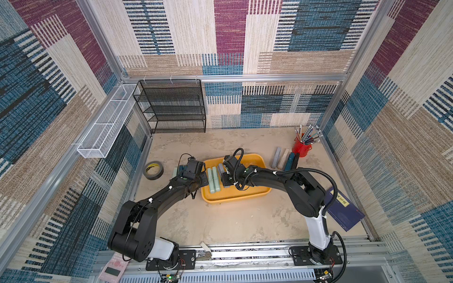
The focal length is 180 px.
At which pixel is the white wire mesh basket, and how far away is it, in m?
(98, 141), 0.721 m
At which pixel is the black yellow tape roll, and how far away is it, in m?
(153, 171), 1.031 m
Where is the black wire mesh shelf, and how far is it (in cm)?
(167, 106), 111.0 cm
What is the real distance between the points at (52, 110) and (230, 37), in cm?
73.2
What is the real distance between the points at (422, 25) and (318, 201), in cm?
68.8
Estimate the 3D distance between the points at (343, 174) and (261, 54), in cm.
81.0
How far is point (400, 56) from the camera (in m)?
0.680
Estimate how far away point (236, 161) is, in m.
0.766
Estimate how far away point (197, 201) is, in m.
0.920
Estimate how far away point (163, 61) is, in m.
0.897
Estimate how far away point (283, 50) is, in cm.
86.6
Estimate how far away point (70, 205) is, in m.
0.643
